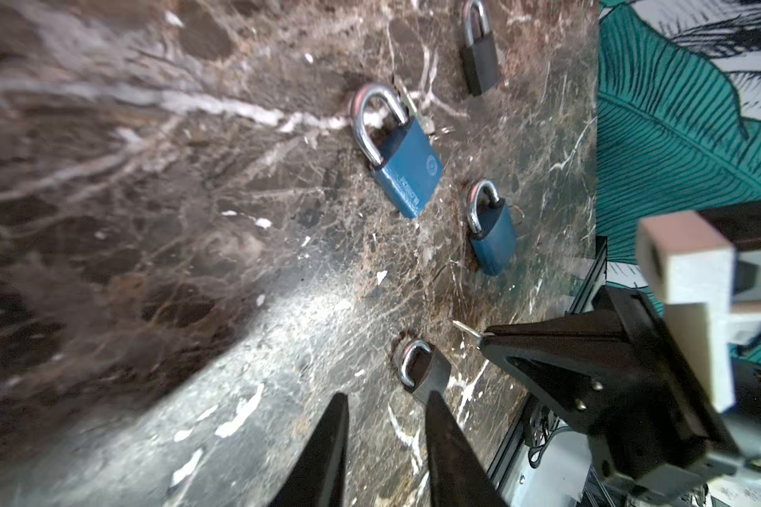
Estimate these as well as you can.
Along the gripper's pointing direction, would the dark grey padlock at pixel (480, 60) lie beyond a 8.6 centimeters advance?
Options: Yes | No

Yes

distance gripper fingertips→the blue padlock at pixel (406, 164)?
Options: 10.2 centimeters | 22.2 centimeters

10.2 centimeters

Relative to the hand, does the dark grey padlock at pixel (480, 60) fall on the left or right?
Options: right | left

right

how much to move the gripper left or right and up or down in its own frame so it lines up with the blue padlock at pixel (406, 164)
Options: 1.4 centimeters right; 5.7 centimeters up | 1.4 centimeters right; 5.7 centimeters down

1.4 centimeters right; 5.7 centimeters up

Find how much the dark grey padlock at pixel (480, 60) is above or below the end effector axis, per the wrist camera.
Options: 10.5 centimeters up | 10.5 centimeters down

10.5 centimeters up

